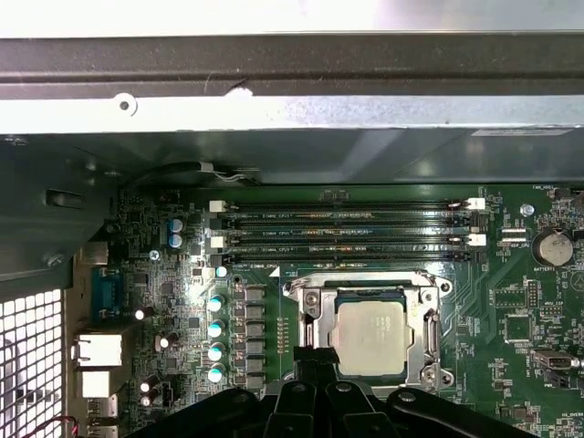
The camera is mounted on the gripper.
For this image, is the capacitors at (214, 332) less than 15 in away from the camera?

Yes

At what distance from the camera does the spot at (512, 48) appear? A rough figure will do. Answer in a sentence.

The photo places the spot at (512, 48) at a depth of 3 in.

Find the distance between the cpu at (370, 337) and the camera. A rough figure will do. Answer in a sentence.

Along the camera's viewing axis, the cpu at (370, 337) is 8 in out.

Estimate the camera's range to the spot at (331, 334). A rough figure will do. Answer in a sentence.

The photo places the spot at (331, 334) at a depth of 8 in.

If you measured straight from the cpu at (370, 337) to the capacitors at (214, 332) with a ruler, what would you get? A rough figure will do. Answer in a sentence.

The Euclidean distance from the cpu at (370, 337) to the capacitors at (214, 332) measures 4 in.

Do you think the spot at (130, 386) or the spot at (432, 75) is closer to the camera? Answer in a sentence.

Of the spot at (130, 386) and the spot at (432, 75), nearest the camera position is the spot at (432, 75).

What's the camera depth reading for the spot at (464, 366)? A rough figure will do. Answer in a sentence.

The range from the camera to the spot at (464, 366) is 9 in.

